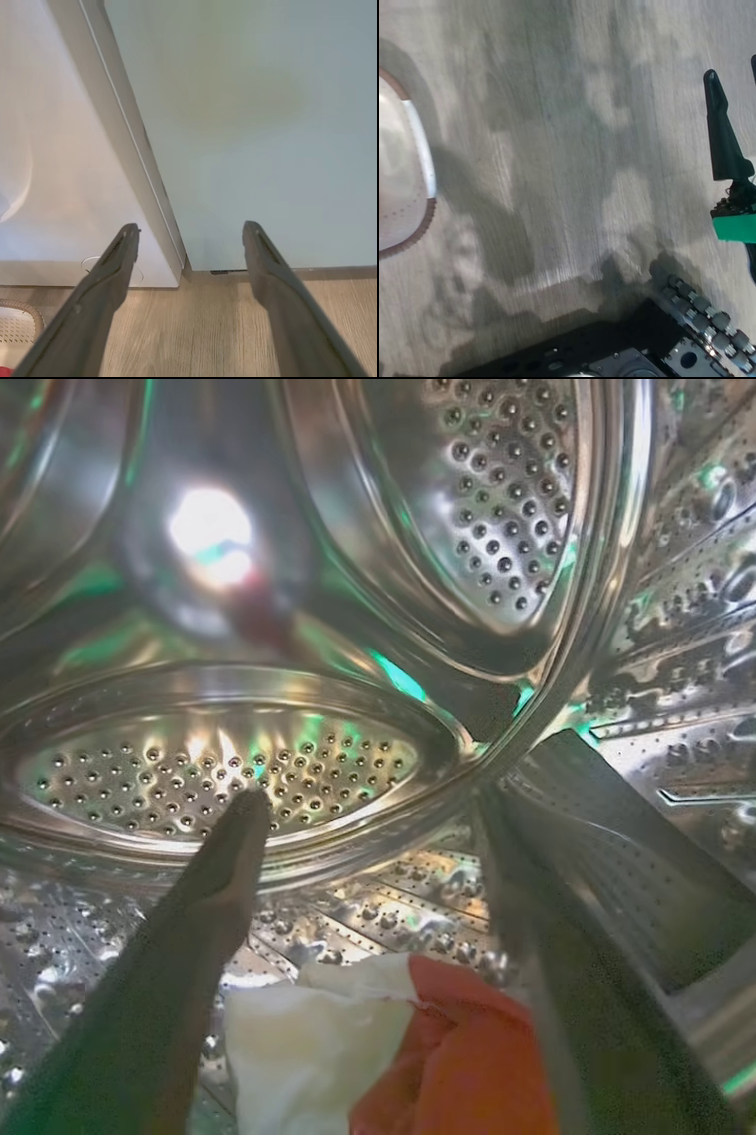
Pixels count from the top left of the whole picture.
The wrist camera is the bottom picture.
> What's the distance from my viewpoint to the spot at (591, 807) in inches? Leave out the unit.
11.0
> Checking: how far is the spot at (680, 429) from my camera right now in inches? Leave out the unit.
8.7
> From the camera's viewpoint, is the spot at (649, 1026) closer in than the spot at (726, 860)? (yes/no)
yes
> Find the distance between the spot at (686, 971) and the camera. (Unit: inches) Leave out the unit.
8.3
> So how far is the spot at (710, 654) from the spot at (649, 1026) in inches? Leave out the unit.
8.9
